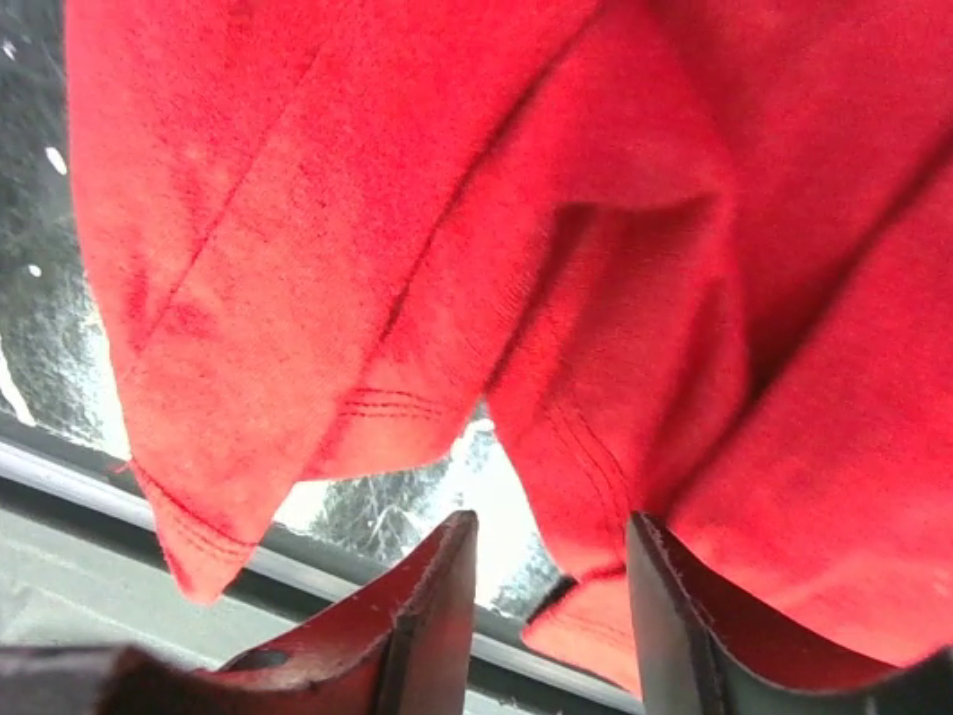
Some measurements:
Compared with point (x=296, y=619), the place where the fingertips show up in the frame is higher.
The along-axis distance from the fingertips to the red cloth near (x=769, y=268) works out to 0.8 in.
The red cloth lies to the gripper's right.
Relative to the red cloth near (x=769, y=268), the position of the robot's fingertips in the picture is lower.
